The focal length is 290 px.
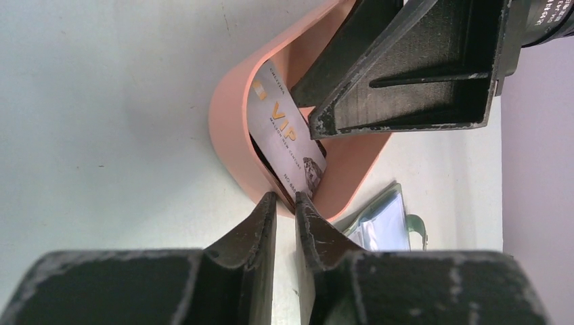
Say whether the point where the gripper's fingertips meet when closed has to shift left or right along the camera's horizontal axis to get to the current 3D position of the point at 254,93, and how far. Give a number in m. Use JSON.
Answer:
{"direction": "left", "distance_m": 0.019}

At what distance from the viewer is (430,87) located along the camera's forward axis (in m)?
0.140

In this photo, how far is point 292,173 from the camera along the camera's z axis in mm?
192

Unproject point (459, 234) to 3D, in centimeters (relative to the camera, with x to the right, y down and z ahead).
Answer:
(26.3, 10.9, 44.2)

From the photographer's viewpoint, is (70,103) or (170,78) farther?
(170,78)

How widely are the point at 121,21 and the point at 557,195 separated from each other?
0.808 metres

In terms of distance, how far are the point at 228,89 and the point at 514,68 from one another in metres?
0.139

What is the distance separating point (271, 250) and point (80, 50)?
0.117m

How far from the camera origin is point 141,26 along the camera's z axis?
14.0cm

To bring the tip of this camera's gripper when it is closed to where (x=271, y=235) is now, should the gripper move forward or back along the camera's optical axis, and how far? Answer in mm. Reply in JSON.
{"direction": "back", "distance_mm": 46}

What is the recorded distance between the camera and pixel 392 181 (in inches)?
11.93

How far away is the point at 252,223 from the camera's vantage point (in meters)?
0.100

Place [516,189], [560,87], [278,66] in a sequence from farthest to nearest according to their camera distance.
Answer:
[516,189]
[560,87]
[278,66]

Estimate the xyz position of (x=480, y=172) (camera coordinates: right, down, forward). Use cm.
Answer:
(33.9, 1.5, 51.0)

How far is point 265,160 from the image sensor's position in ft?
0.591

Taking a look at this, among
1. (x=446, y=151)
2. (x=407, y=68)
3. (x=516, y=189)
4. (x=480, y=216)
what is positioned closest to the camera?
(x=407, y=68)

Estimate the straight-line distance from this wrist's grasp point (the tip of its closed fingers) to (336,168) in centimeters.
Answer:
7.6

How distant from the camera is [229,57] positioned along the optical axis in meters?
0.173

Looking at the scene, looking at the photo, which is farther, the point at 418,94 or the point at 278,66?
the point at 278,66

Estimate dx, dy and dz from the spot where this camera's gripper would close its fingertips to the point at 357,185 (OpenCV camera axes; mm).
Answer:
(46, -4, 37)

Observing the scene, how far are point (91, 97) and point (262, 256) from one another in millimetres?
109

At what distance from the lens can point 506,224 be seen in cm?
67.7

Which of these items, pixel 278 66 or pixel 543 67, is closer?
pixel 278 66

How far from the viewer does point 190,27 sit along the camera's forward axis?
0.157m

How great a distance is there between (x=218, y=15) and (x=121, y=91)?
0.237ft

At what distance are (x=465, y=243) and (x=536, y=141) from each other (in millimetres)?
346

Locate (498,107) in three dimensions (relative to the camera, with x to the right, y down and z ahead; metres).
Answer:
(0.432, -0.116, 0.592)
